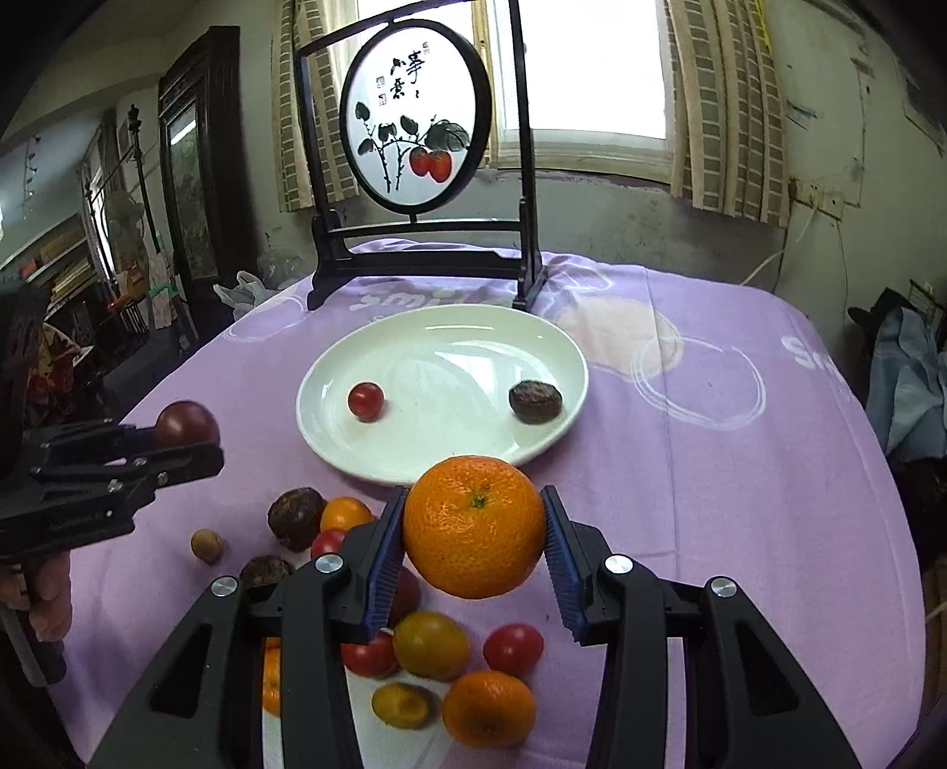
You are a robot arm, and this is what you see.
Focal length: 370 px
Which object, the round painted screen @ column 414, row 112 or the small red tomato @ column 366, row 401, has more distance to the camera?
round painted screen
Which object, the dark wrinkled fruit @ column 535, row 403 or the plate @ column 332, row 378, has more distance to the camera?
plate
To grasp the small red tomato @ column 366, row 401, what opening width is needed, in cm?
3.2
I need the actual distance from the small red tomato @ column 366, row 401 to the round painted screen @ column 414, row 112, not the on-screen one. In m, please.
0.380
